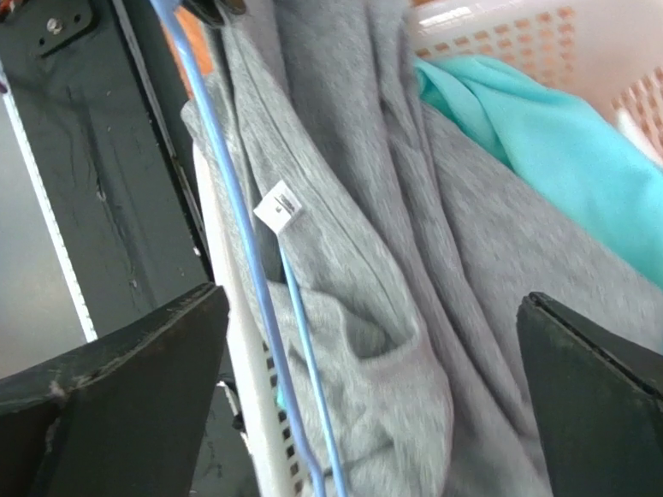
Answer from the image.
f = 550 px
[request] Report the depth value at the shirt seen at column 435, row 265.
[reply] Roughly 235mm.
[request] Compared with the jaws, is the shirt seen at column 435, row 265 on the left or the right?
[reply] Right.
